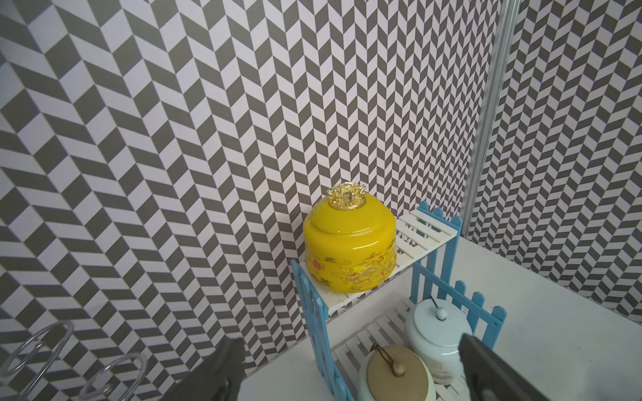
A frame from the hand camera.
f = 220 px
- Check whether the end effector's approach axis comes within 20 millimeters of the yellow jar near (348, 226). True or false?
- False
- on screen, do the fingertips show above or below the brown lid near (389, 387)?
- Above
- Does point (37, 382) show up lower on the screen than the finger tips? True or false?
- True
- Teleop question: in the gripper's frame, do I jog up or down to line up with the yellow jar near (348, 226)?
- Down
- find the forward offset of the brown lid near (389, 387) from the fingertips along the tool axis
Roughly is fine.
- ~14 centimeters
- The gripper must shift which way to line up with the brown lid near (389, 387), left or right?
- Right
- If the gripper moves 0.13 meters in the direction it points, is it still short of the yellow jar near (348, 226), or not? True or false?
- True
